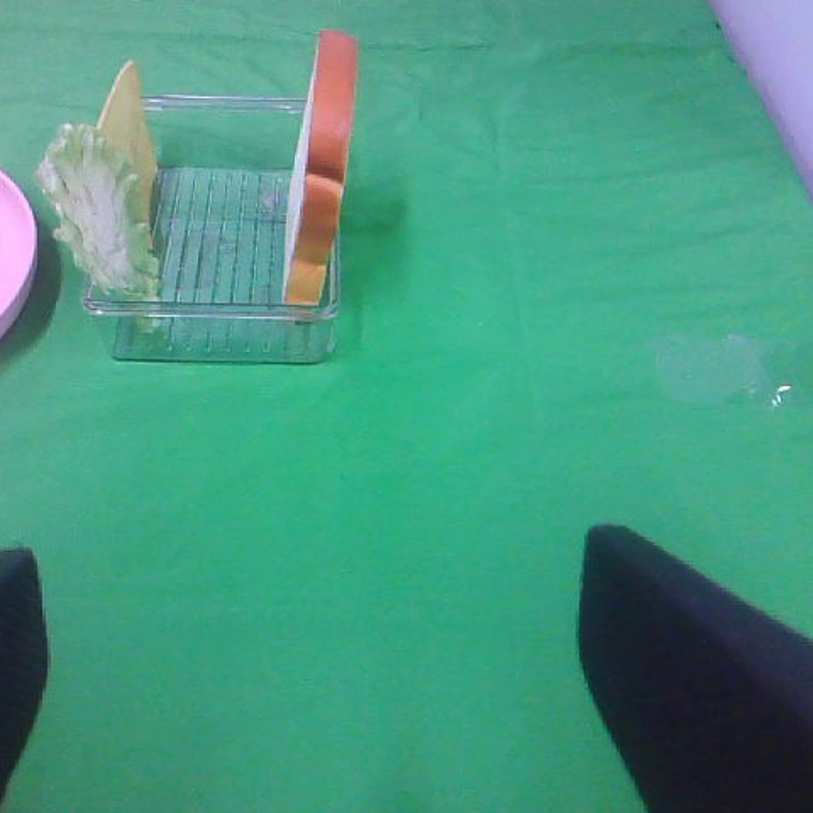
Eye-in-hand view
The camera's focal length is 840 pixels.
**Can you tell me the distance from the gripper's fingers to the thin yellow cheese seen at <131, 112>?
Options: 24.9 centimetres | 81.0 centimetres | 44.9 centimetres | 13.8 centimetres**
44.9 centimetres

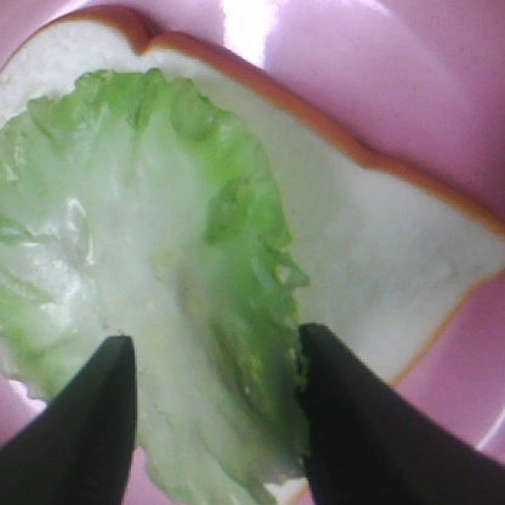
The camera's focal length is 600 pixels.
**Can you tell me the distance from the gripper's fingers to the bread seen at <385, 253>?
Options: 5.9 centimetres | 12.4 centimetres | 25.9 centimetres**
5.9 centimetres

